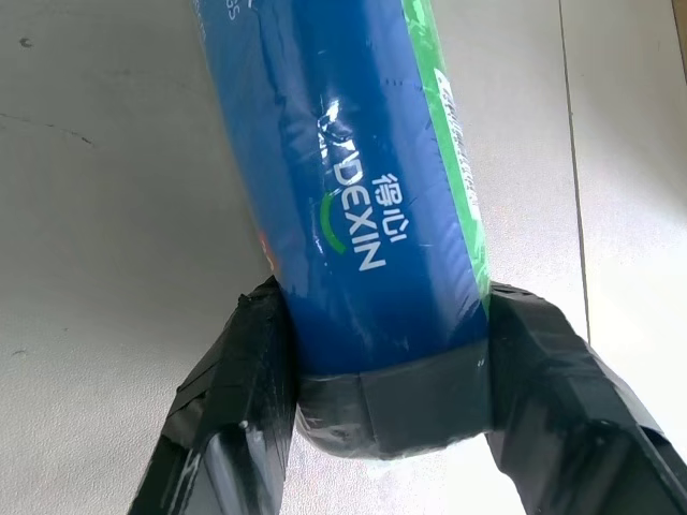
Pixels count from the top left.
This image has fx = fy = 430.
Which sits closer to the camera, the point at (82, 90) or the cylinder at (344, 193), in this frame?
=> cylinder at (344, 193)
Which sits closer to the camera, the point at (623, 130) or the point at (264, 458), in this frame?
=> point at (264, 458)
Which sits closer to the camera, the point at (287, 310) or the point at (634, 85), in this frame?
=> point at (287, 310)
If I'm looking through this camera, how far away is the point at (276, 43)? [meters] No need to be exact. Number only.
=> 0.07
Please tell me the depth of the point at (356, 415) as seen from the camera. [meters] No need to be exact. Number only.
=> 0.07
